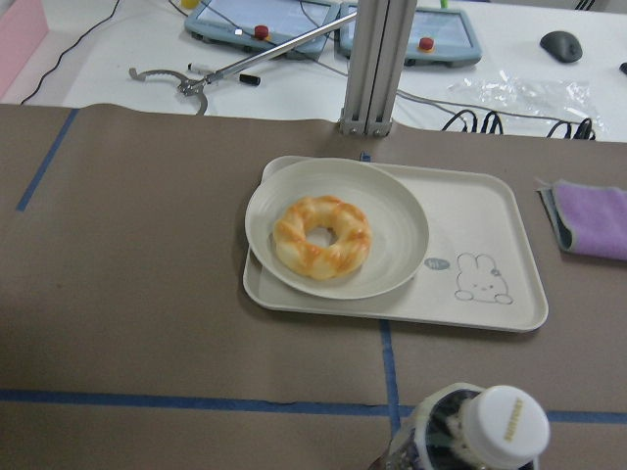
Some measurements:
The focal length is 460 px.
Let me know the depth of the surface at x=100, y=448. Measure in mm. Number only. 362
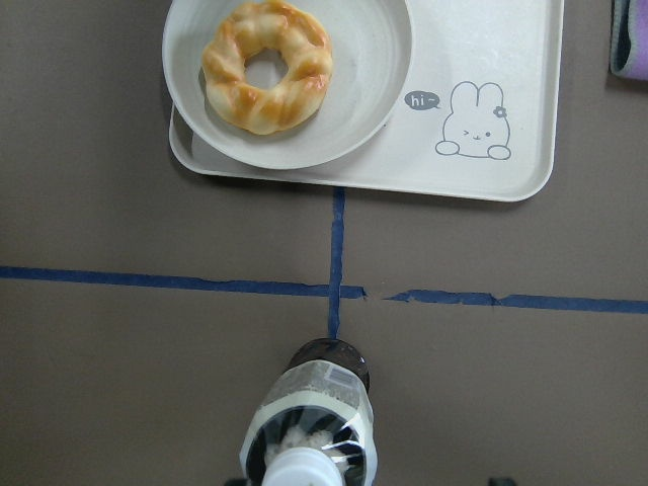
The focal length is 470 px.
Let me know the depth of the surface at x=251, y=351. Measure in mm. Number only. 382
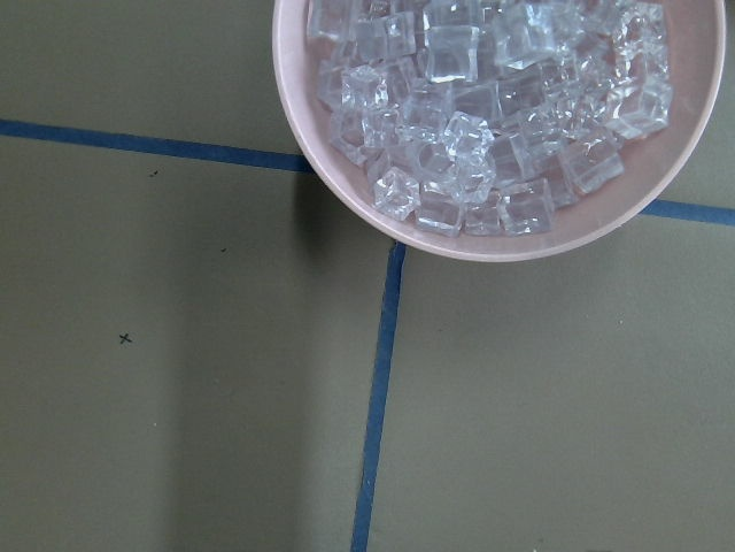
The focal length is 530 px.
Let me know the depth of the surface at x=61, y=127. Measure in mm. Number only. 340
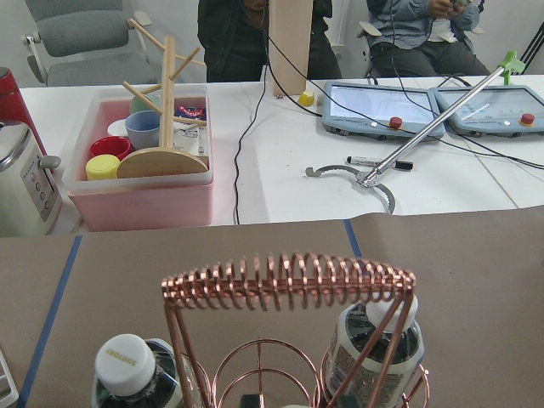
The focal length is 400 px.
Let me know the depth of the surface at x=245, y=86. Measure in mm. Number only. 1162
